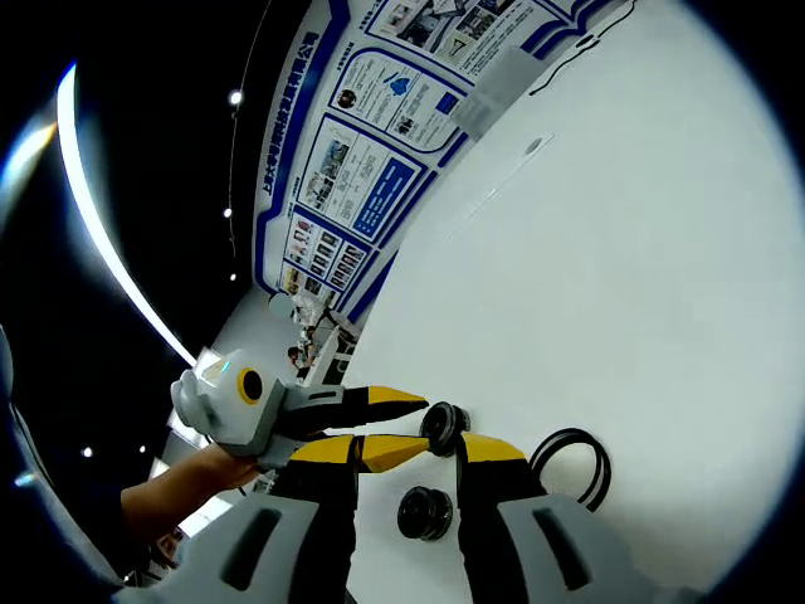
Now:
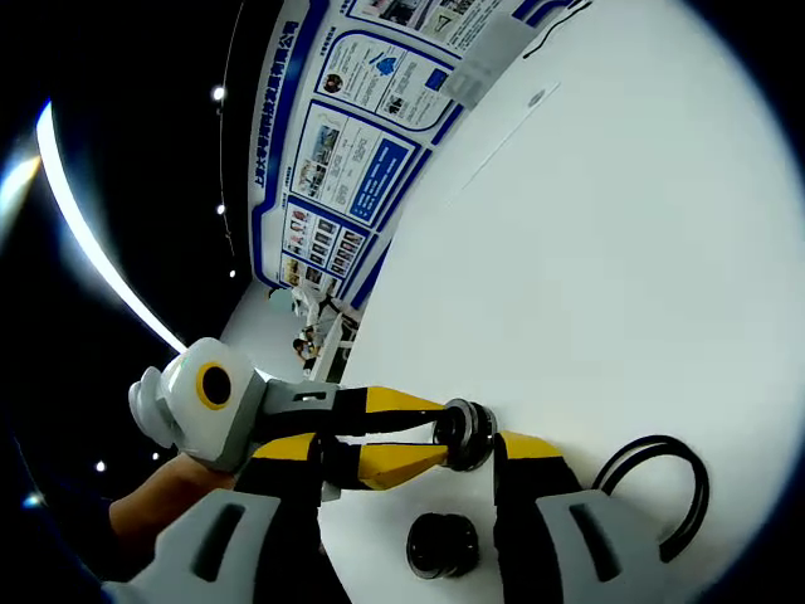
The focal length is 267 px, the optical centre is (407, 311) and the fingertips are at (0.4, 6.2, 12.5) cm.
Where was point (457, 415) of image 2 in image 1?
[440, 414]
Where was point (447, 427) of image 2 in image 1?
[432, 422]
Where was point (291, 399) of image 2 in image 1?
[307, 398]
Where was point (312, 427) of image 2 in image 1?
[325, 419]
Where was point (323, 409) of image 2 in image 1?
[335, 403]
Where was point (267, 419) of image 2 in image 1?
[287, 414]
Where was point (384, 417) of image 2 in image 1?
[381, 407]
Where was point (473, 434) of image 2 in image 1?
[451, 429]
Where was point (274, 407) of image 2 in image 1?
[293, 404]
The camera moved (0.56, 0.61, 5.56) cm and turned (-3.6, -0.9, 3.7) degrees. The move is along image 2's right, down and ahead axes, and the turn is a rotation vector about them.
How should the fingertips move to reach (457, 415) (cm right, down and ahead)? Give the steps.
Same point in image 1: (440, 414)
Lens distortion: small
Corrected for the turn = (440, 414) rotated by (3.6, 0.9, -3.7) degrees = (449, 393)
Disparity in y = 393 − 415 = -22 px
Pixels from centre = 393 − 311 = 82 px
Depth = (focal length × move down − pixels from centre × move ahead) / disparity = (267 × 0.61 − 82 × 5.56) / (-22) = (162.87 − 455.92) / (-22) = -293.05 / (-22) = 13.3 cm
Right of the camera ≈ 2.6 cm
Down from the camera ≈ 5.6 cm
Offset = (right, down, depth) − fingertips = (2.6, 5.6, 13.3) − (0.4, 6.2, 12.5) = (2.2, -0.6, 0.8) cm
If I closed now, would that point be between the fingertips? maybe
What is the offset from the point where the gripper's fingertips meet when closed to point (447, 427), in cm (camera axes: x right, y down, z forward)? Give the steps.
Same point in image 1: (432, 422)
Lens distortion: small
Corrected for the turn = (432, 422) rotated by (3.6, 0.9, -3.7) degrees = (442, 401)
Disparity in y = 401 − 427 = -26 px
Pixels from centre = 401 − 311 = 90 px
Depth = (focal length × move down − pixels from centre × move ahead) / disparity = (267 × 0.61 − 90 × 5.56) / (-26) = (162.87 − 500.4) / (-26) = -337.53 / (-26) = 13.0 cm
Right of the camera ≈ 2.1 cm
Down from the camera ≈ 6.1 cm
Offset = (right, down, depth) − fingertips = (2.1, 6.1, 13.0) − (0.4, 6.2, 12.5) = (1.7, -0.1, 0.5) cm
If I closed now, would that point be between the fingertips? yes
